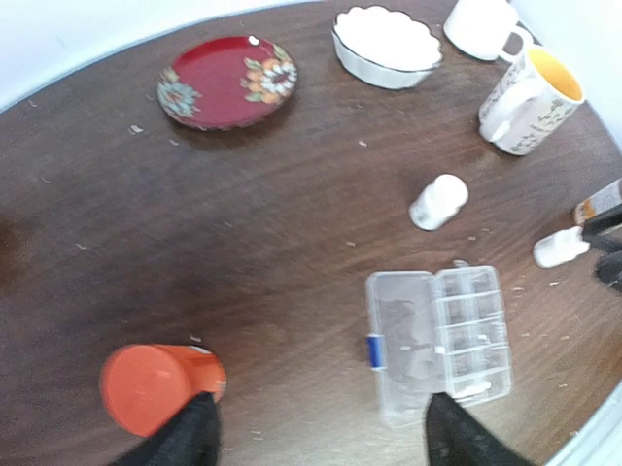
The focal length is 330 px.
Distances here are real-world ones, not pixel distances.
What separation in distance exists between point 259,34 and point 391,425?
48.3 cm

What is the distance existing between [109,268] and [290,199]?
186mm

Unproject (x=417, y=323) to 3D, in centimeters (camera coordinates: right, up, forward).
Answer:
(8.7, -7.3, 27.9)

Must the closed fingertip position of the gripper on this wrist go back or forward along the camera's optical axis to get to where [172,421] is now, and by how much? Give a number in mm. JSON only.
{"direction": "back", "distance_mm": 23}

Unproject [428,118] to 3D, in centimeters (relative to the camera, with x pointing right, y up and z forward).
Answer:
(12.9, 14.9, 35.9)

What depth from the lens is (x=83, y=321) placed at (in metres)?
0.24

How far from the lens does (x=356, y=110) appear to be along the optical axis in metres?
0.35

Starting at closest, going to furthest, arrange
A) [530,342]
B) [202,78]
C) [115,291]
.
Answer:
[115,291], [530,342], [202,78]

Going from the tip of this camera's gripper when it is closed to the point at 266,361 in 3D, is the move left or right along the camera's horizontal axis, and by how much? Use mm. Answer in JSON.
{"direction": "left", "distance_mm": 45}

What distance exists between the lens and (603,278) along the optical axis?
0.464ft

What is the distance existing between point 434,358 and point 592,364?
9.17 inches

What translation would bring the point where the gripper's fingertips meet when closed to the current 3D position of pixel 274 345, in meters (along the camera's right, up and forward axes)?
(-0.039, -0.032, 0.169)

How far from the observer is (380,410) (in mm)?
253

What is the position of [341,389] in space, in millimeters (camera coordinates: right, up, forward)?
(18, -124, 256)

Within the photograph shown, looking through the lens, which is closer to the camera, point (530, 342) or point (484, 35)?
point (530, 342)

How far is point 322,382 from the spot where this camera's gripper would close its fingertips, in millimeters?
175

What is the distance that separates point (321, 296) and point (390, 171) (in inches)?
5.81

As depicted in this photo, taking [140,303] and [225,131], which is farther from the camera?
[225,131]

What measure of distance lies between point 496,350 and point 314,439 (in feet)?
0.60

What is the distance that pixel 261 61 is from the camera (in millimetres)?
349

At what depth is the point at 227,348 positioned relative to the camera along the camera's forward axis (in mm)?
257

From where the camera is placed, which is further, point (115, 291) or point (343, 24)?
point (343, 24)

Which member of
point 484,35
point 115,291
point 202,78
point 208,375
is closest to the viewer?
point 208,375

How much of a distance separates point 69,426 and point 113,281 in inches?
5.99

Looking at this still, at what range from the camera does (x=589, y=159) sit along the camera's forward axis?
15.30 inches

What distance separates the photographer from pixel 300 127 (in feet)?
1.09

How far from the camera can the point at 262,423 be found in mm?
240
